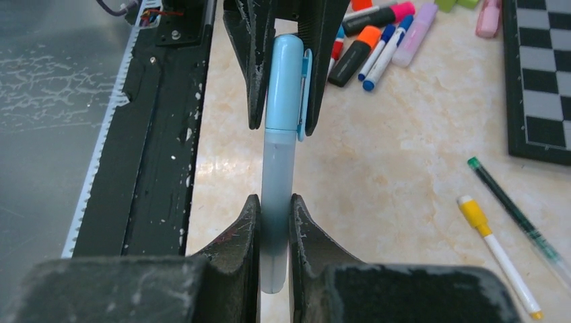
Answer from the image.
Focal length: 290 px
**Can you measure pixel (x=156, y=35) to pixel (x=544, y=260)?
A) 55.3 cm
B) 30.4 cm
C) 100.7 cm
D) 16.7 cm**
A

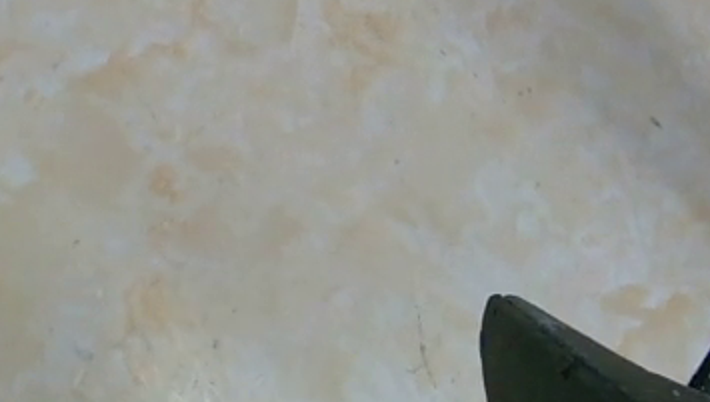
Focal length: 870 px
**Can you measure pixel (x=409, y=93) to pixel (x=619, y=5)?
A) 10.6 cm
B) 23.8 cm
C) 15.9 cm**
C

